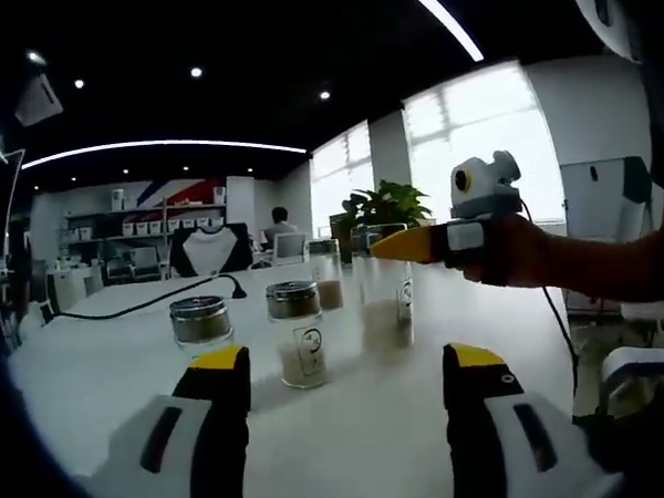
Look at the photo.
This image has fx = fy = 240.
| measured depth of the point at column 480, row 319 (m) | 0.27 |
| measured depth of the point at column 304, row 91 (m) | 2.68 |
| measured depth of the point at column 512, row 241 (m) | 0.17 |
